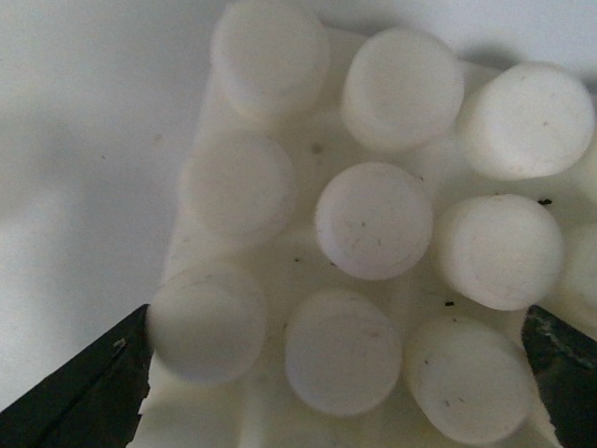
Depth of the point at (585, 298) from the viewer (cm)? 10.3 centimeters
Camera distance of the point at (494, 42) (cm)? 13.0 centimeters
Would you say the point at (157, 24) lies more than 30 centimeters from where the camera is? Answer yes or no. No
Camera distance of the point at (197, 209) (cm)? 9.3 centimeters
